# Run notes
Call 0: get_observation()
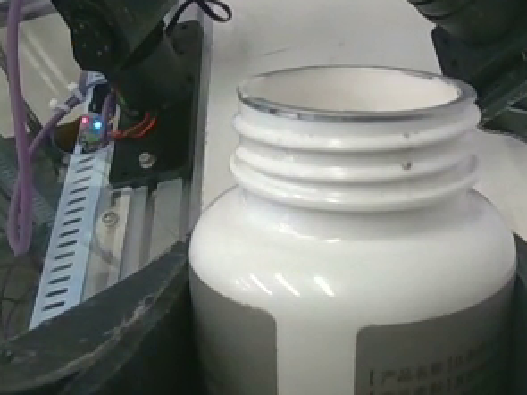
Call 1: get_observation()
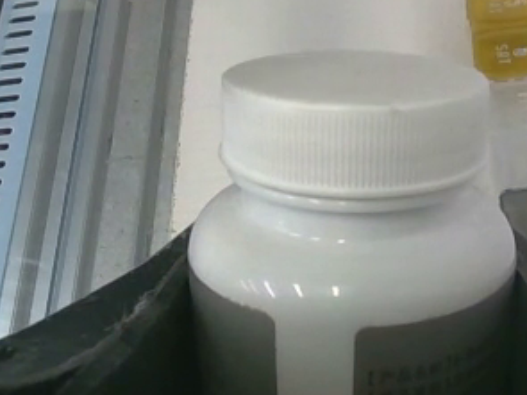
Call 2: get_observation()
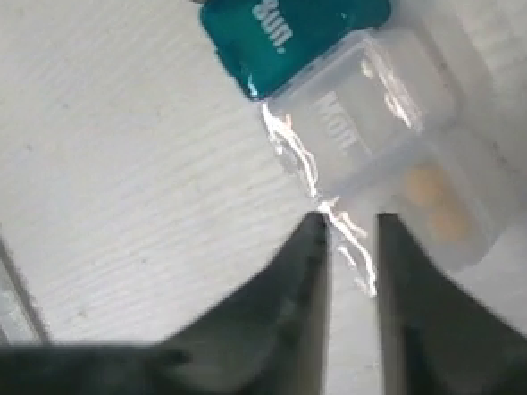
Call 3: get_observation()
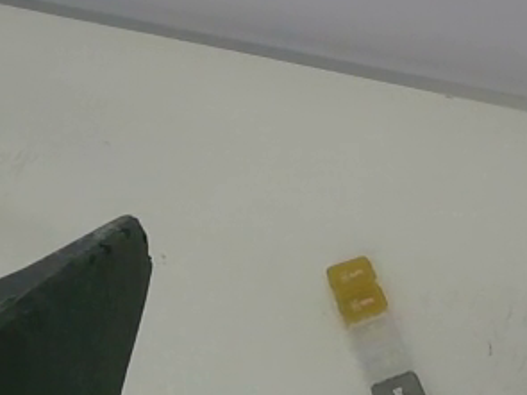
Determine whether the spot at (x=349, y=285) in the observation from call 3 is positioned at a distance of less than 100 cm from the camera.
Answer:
Yep
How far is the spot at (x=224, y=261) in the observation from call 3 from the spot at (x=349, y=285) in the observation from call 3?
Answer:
13.1 cm
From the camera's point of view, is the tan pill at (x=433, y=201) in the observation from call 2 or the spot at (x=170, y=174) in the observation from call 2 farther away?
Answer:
The spot at (x=170, y=174) in the observation from call 2
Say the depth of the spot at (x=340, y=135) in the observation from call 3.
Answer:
75.7 cm
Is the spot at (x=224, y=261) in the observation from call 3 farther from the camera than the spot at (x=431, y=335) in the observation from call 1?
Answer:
Yep
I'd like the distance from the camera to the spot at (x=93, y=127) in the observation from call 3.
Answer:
82.3 cm
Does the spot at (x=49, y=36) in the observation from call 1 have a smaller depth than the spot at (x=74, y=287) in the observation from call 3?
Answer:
Nope
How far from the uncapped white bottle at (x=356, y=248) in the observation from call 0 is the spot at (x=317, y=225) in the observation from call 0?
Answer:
0.6 cm
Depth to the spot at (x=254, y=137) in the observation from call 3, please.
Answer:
77.6 cm
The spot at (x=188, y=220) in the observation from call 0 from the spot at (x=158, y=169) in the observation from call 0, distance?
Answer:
6.1 cm
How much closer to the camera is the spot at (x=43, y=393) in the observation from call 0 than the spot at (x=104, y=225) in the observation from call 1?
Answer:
31.6 cm
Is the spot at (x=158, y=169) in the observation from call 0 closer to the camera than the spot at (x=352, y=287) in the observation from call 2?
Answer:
Nope
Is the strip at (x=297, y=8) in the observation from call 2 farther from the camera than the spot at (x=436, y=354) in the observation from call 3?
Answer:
Nope
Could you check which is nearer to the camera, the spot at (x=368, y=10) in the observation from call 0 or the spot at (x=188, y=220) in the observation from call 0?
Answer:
The spot at (x=188, y=220) in the observation from call 0
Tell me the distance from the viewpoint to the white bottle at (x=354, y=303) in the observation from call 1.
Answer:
9.0 cm
